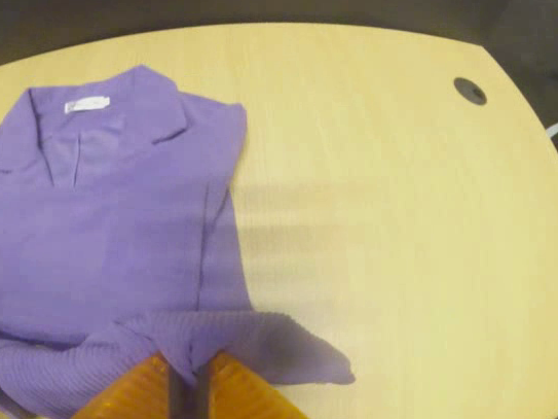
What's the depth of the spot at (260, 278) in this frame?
25 cm
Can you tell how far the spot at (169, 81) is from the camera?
31 cm
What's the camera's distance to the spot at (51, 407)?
11 cm
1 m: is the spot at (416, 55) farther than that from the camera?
No
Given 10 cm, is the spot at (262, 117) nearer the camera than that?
No
